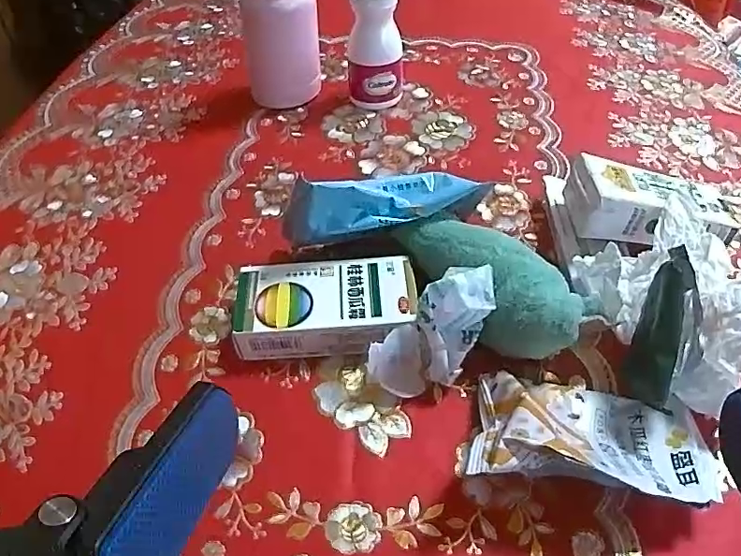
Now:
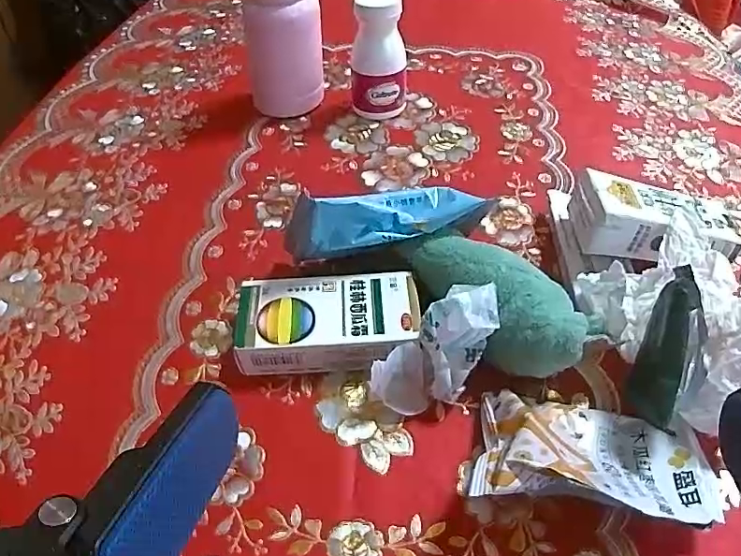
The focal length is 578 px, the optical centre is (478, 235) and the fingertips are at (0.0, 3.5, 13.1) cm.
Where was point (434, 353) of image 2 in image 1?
[431, 335]
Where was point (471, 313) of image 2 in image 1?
[467, 294]
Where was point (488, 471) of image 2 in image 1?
[485, 449]
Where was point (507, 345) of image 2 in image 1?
[503, 327]
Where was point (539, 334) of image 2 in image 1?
[535, 315]
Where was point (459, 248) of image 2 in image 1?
[456, 232]
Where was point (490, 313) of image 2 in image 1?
[486, 294]
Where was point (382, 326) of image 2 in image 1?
[379, 309]
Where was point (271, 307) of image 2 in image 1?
[269, 292]
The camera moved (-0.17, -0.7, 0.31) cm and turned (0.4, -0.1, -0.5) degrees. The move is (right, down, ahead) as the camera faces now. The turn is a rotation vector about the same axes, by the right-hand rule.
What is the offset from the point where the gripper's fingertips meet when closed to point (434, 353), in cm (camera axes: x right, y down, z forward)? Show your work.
Same point in image 1: (431, 335)
Lens distortion: too large to triangulate
Depth: about 28.8 cm
Right of the camera = (x - centre x) * depth / focal length = (434 - 478) * 28.8 / 578 = -2.2 cm
Down from the camera = (y - centre y) * depth / focal length = (353 - 235) * 28.8 / 578 = 5.9 cm
From the fingertips = (right, down, depth) - fingertips = (-2.2, 5.9, 28.8) - (0.0, 3.5, 13.1) = (-2.2, 2.4, 15.7) cm
Between the fingers? no
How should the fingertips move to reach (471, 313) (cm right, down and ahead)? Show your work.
Same point in image 1: (467, 294)
Lens distortion: small
With the camera's turn undone = (467, 294) rotated by (-0.4, 0.1, 0.5) degrees = (467, 298)
Parallax in y = 298 - 313 = -15 px
Pixels from centre = 298 - 235 = 63 px
Depth = (focal length * move down - pixels from centre * move ahead) / parallax = (578 * (-0.7) - 63 * 0.31) / (-15) = (-404.6 - 19.53) / (-15) = -424.13 / (-15) = 28.3 cm
Right of the camera = (x - centre x) * depth / focal length = (471 - 478) * 28.3 / 578 = -0.3 cm
Down from the camera = (y - centre y) * depth / focal length = (313 - 235) * 28.3 / 578 = 3.8 cm
From the fingertips = (right, down, depth) - fingertips = (-0.3, 3.8, 28.3) - (0.0, 3.5, 13.1) = (-0.3, 0.3, 15.2) cm
Between the fingers? no
